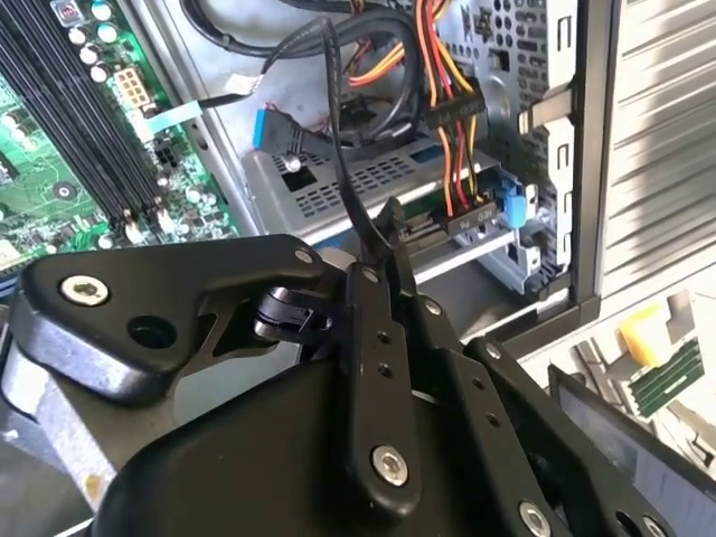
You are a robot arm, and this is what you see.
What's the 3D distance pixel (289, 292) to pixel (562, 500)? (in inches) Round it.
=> 3 inches
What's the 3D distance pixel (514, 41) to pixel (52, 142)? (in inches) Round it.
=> 10 inches
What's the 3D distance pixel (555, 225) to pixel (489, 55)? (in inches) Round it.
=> 3 inches
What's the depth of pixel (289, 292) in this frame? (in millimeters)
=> 104 millimeters
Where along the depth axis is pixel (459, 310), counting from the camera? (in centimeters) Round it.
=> 25 centimeters
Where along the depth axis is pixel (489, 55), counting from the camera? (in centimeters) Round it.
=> 21 centimeters
